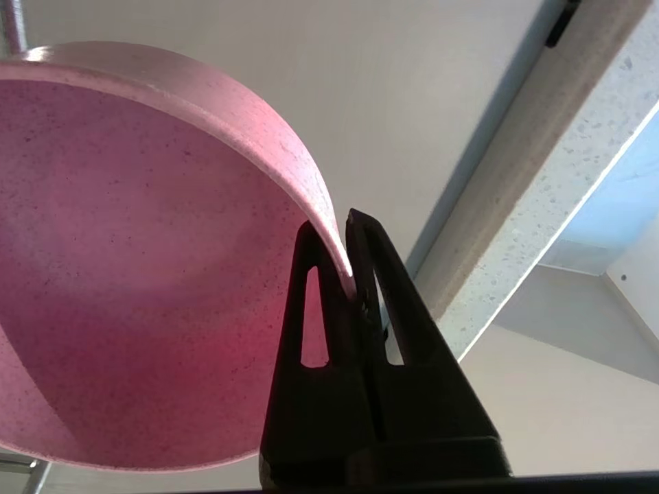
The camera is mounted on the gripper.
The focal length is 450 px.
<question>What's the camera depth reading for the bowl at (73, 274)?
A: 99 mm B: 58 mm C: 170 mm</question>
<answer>C</answer>
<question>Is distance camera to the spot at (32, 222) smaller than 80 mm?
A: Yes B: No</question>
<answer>B</answer>
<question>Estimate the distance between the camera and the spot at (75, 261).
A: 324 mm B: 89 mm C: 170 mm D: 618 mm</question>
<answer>C</answer>
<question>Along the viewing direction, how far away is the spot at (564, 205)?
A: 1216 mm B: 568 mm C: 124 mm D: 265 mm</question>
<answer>D</answer>
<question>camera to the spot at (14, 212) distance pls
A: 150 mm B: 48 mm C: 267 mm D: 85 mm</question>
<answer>A</answer>
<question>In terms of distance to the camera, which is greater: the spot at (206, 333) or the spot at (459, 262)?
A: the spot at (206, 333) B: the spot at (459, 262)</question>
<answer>B</answer>
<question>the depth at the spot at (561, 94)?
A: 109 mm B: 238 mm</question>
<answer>B</answer>
